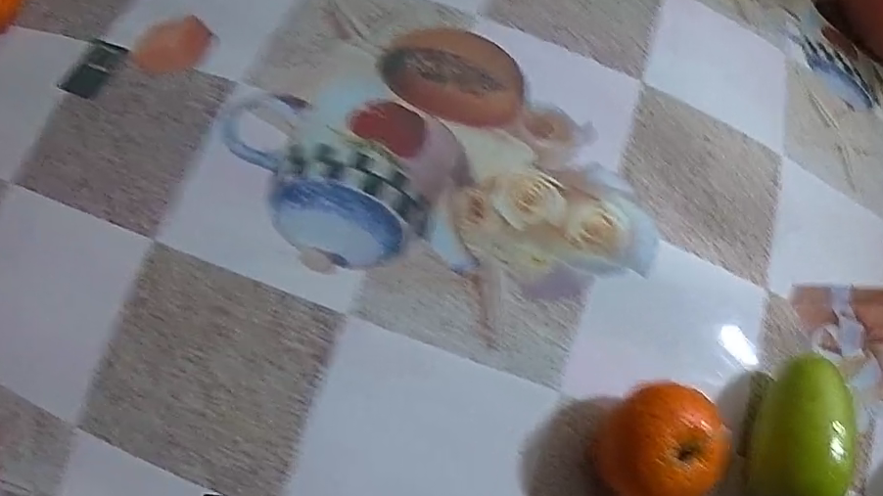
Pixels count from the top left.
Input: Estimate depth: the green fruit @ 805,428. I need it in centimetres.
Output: Maybe 16.1 cm.
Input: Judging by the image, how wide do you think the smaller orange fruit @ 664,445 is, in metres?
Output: About 0.037 m, judging by the image.
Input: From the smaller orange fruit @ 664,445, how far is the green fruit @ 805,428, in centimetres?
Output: It's about 4.9 cm.
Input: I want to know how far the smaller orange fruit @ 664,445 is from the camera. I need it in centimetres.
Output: Maybe 15.2 cm.
